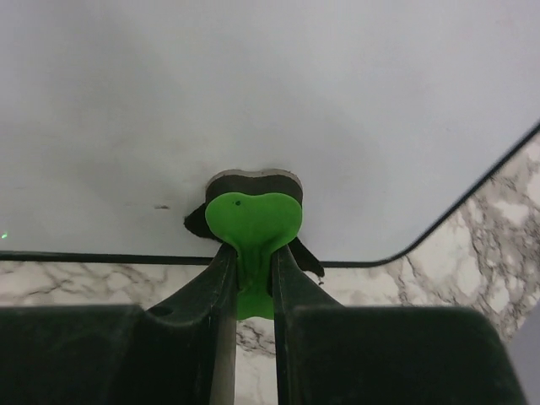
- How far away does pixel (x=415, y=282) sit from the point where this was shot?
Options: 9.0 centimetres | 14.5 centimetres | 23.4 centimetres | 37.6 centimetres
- 23.4 centimetres
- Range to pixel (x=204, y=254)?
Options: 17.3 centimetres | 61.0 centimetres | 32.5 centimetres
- 17.3 centimetres
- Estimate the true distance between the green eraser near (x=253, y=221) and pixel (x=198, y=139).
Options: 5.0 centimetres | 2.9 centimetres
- 5.0 centimetres
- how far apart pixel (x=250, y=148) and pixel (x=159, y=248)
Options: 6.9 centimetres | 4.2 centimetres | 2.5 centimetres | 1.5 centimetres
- 6.9 centimetres
